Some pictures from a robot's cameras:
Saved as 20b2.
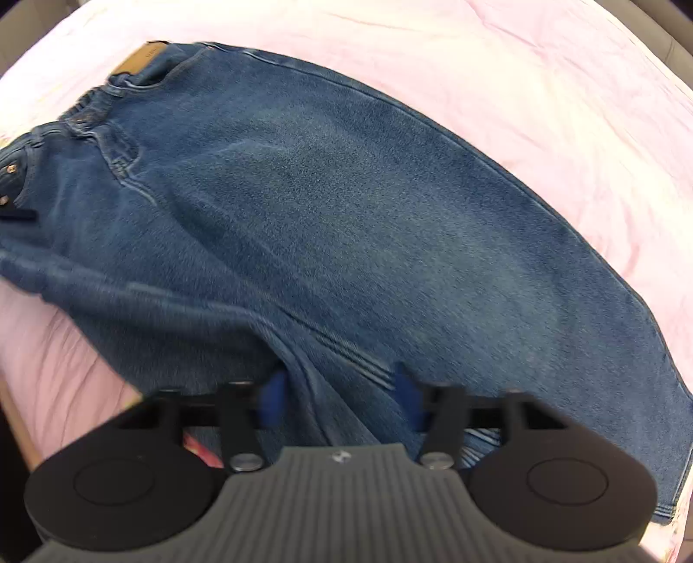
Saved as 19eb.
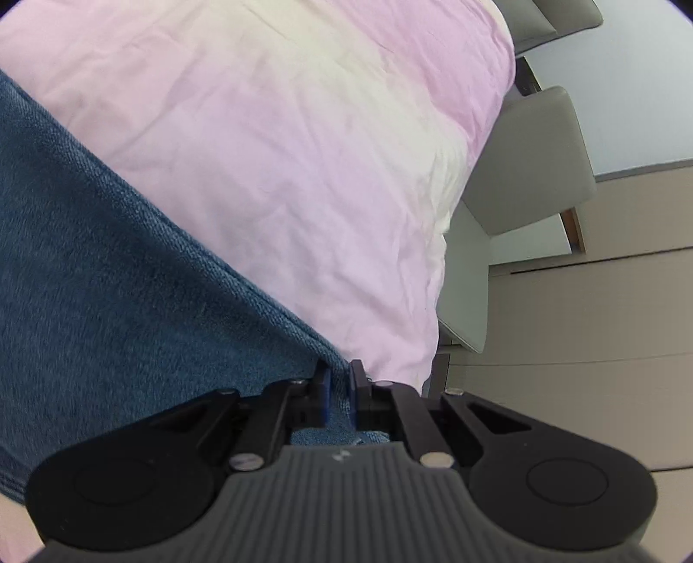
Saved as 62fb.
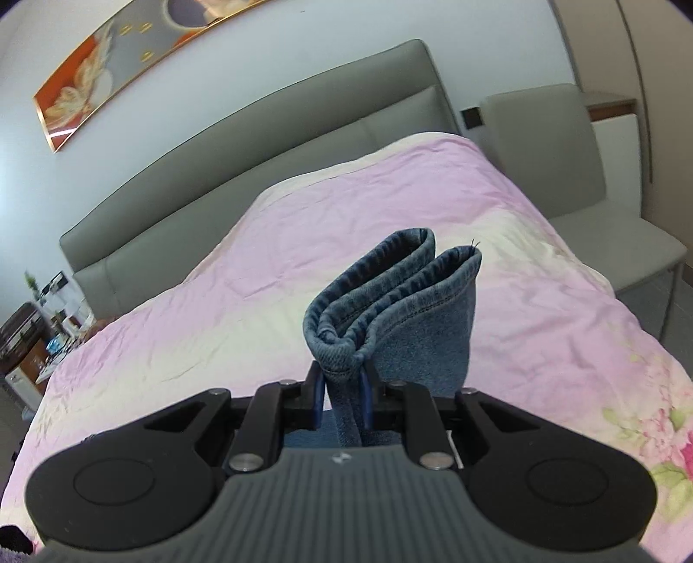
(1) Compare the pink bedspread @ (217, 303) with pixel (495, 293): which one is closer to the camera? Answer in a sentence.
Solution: Pixel (495, 293) sits closer.
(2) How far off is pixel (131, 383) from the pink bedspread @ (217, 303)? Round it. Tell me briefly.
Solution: 33 cm or so.
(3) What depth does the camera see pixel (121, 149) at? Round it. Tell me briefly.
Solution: Estimated at 116 cm.
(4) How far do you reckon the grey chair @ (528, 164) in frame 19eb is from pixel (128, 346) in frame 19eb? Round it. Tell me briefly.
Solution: About 88 cm apart.
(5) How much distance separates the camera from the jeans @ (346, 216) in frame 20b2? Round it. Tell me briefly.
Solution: Depth: 23 cm.
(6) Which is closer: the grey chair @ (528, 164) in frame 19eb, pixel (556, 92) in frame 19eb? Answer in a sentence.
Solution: Pixel (556, 92) in frame 19eb sits closer.
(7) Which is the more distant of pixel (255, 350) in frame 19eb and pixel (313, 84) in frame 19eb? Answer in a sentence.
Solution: Pixel (313, 84) in frame 19eb is deeper.
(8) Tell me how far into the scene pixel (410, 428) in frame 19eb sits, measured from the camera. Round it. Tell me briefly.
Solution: Close to 7 cm.
